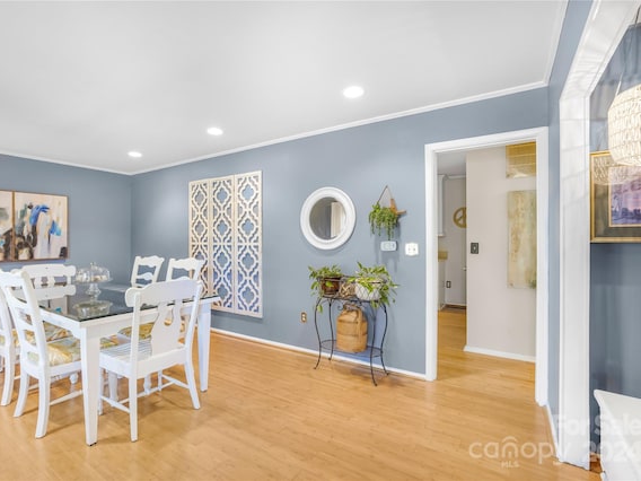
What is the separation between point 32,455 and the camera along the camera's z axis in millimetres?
1860

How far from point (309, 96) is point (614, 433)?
8.67ft

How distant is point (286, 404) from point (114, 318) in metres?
1.35

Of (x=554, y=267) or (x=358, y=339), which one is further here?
(x=358, y=339)

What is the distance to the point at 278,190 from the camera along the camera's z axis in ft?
12.7

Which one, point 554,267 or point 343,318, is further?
point 343,318

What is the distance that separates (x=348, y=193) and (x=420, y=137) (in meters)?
0.84

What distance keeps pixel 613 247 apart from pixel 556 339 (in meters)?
0.60

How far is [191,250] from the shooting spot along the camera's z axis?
15.3ft

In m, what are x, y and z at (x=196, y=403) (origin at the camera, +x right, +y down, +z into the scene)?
(-0.91, 1.19, 2.43)

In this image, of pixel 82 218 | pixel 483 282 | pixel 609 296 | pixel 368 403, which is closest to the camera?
pixel 609 296

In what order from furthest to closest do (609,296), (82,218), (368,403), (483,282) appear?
(82,218) → (483,282) → (368,403) → (609,296)

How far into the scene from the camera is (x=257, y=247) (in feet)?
13.2

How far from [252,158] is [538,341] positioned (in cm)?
337

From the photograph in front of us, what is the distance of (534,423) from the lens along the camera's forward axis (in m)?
2.33

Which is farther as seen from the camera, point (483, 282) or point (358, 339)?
point (483, 282)

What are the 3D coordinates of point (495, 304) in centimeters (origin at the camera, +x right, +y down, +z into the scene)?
(189, 69, 373)

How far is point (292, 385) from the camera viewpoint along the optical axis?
2.87 meters

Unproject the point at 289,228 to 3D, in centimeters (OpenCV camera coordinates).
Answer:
(-36, -13, 380)

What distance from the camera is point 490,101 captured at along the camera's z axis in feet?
9.00

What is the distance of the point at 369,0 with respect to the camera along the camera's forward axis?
167 centimetres

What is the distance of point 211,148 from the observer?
4184mm

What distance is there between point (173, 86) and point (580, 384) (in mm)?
3159
